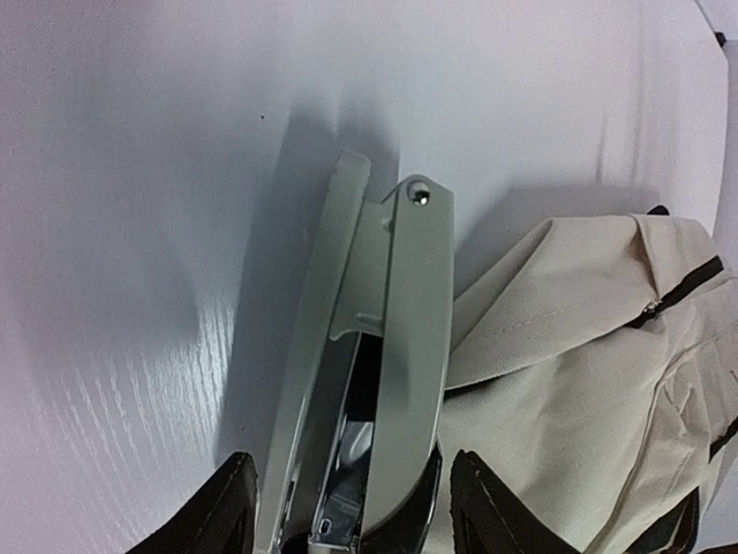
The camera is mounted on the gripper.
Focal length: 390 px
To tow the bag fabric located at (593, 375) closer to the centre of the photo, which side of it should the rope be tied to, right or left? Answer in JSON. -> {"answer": "left"}
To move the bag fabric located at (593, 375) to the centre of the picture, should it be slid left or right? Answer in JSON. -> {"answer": "left"}
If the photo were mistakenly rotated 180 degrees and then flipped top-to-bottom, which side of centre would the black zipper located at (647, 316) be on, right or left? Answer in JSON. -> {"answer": "left"}
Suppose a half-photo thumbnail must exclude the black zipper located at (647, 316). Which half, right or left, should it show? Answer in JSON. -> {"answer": "left"}
